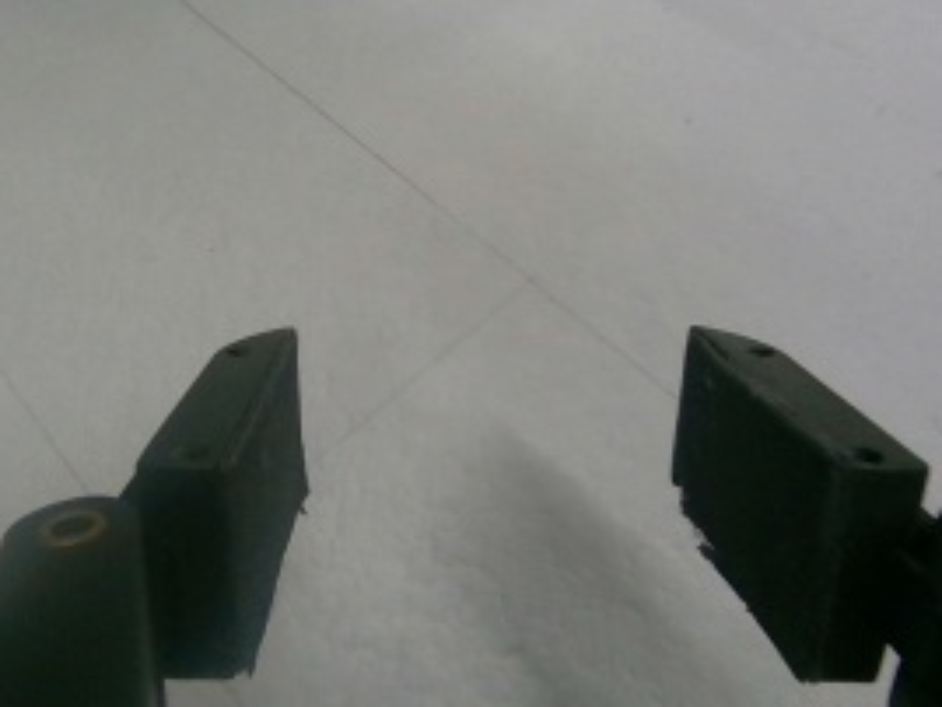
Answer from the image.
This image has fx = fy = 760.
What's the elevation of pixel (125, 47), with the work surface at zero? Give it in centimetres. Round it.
It's 0 cm up.

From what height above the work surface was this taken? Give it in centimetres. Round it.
The camera is at 13 cm.

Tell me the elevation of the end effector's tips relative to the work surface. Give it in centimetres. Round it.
The drop is 3 cm.

